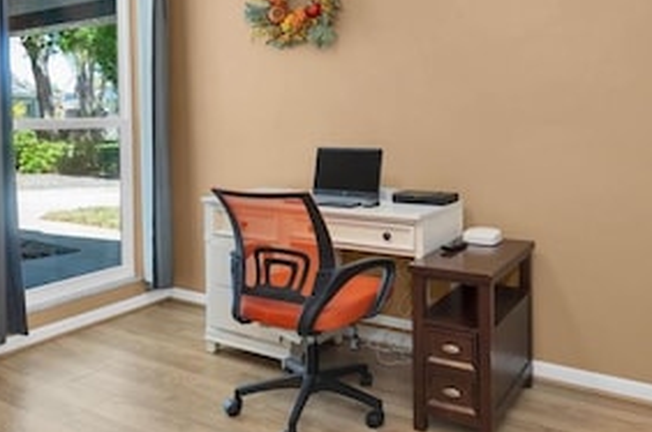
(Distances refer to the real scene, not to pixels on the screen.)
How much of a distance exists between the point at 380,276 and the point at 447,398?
1.88ft

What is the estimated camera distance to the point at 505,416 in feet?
8.48

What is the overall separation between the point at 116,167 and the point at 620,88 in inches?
119

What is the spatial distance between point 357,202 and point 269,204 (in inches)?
24.7

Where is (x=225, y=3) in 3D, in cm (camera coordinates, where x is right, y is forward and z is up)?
(-63, 364, 135)

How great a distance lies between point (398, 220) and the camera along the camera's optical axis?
2598 millimetres

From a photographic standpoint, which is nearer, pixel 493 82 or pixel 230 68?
pixel 493 82

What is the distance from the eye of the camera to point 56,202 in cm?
379

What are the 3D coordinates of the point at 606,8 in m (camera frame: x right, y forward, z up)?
(1.21, 2.45, 0.90)

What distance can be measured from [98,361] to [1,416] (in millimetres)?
580

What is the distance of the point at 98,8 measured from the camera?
3.75 m

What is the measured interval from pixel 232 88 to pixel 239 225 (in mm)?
1467

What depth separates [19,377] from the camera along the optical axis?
3067mm

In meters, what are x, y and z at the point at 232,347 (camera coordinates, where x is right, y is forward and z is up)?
(-0.48, 3.30, -0.66)

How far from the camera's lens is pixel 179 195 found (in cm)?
410

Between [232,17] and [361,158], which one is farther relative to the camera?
[232,17]

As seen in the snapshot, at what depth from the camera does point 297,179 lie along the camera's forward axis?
3.55 metres

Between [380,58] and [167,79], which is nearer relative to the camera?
[380,58]

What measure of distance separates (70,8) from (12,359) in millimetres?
2044

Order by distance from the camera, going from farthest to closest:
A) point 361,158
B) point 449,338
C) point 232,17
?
point 232,17, point 361,158, point 449,338

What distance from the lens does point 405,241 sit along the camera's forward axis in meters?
2.63

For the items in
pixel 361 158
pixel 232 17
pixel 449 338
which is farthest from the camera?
pixel 232 17

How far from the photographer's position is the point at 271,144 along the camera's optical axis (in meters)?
3.62
